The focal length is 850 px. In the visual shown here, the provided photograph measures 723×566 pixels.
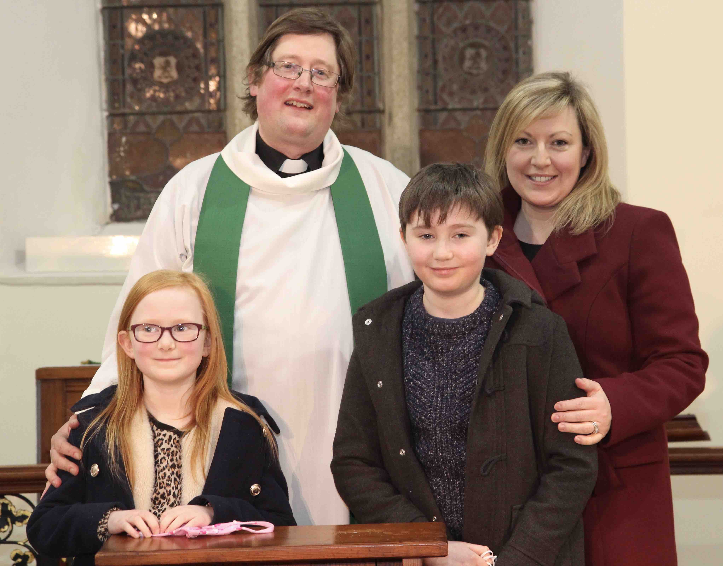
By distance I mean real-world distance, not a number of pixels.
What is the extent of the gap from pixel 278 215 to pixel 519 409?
1150 millimetres

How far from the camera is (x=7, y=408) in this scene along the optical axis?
4953 millimetres

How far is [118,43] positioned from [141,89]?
0.33 metres

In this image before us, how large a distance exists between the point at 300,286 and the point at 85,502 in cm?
96

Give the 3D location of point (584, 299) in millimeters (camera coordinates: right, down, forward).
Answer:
(641, 49, 2439)

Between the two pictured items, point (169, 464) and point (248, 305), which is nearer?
point (169, 464)

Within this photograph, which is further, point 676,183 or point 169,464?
point 676,183

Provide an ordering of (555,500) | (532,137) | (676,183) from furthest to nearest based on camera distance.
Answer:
(676,183) → (532,137) → (555,500)

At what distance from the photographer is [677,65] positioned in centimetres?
427

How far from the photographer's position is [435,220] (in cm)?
223

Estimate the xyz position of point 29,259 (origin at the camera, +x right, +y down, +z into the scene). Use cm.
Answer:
(-204, -14, 520)

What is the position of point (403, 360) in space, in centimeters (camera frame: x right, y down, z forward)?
(12, 21, 233)

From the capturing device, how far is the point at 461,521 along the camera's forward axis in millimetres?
2238

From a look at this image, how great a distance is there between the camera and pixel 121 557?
1583 mm

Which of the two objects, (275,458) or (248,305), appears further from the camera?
(248,305)

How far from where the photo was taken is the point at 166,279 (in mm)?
2398

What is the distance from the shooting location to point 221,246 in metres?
2.86

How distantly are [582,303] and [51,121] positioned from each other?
419cm

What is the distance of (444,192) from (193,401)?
896 millimetres

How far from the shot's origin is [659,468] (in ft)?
7.87

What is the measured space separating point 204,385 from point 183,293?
26 cm

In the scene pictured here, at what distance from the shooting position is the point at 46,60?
213 inches

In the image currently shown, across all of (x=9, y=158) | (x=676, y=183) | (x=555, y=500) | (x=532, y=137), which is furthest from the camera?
(x=9, y=158)
